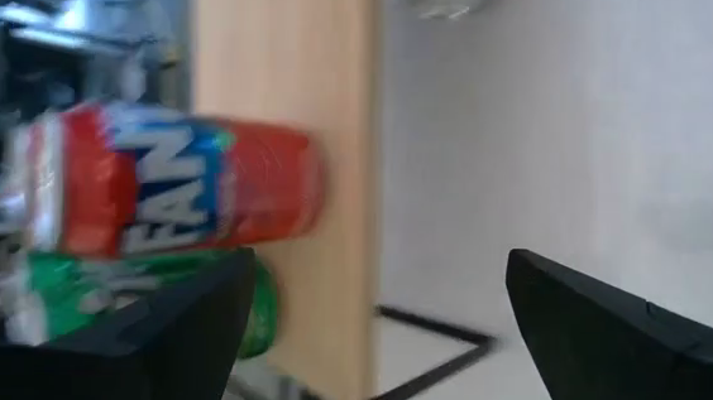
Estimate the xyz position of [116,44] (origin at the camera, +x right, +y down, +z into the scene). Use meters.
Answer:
(-2.089, -1.355, 3.465)

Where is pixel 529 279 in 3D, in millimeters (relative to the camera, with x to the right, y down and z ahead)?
(44, 21, 107)

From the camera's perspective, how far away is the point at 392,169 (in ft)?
1.27

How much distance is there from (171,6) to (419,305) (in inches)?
139.98

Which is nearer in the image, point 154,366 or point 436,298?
point 154,366

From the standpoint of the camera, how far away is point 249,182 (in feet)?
0.64

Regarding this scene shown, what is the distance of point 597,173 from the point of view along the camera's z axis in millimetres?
267

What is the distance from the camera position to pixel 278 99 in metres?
0.27

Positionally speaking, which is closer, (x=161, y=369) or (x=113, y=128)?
(x=161, y=369)

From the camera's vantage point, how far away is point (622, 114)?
0.843 ft

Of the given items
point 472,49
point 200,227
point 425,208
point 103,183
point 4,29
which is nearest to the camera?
point 103,183

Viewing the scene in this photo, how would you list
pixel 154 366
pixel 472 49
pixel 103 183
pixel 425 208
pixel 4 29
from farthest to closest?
pixel 4 29, pixel 425 208, pixel 472 49, pixel 103 183, pixel 154 366

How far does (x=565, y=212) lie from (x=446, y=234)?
0.10 meters

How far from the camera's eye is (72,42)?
338.1 cm

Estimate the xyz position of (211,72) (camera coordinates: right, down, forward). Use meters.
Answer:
(-0.120, -0.105, 0.333)

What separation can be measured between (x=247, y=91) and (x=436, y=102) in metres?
0.16

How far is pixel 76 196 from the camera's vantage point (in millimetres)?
152

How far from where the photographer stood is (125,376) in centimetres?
5.8

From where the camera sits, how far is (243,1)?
0.977 ft

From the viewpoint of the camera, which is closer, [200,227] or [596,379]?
[596,379]

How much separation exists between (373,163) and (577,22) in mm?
179

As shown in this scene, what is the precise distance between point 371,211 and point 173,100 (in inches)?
123.99

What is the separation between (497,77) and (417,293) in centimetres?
19.2
